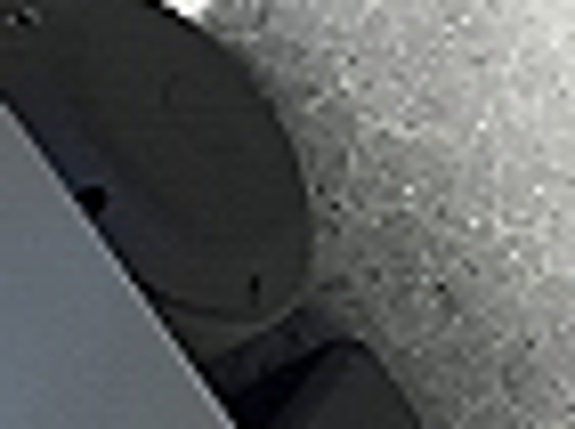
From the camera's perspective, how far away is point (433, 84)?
28.5cm

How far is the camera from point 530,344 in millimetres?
295

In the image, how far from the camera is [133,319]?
0.540 ft

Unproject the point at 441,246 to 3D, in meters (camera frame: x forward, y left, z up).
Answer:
(0.302, -0.065, -0.014)

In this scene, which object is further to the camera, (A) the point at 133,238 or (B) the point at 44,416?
(A) the point at 133,238

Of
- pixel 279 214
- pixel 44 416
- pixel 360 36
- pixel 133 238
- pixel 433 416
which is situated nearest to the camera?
pixel 44 416

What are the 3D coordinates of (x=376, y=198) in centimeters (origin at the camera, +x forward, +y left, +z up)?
(31.0, -3.8, 0.7)

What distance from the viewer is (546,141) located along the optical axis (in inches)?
10.65

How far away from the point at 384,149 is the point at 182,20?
9.1cm

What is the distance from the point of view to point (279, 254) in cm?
26.2

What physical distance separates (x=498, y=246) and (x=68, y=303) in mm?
185

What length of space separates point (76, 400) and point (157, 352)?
0.067 feet

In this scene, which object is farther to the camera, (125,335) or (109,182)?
(109,182)

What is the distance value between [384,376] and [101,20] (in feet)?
0.523

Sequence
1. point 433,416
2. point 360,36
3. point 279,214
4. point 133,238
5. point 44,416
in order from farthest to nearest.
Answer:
1. point 433,416
2. point 360,36
3. point 279,214
4. point 133,238
5. point 44,416

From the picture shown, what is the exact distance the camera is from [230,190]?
0.256m

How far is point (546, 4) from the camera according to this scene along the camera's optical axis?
0.845 ft

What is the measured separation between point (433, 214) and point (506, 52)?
0.072 metres

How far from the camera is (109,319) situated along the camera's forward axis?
161mm

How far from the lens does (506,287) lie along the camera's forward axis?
0.293 meters

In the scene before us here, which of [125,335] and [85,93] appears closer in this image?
[125,335]

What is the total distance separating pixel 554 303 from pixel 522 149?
0.065 m

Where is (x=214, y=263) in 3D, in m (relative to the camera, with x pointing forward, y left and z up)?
(0.237, 0.022, -0.015)
